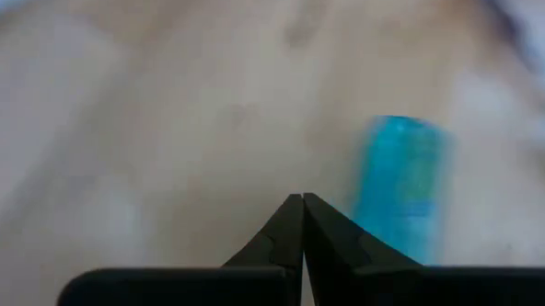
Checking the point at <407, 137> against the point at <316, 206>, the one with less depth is the point at <316, 206>.
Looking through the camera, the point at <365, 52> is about 5.7 inches away.
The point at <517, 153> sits 6.3 inches from the camera.
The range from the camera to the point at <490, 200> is 5.8 inches.
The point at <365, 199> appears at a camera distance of 5.0 inches.
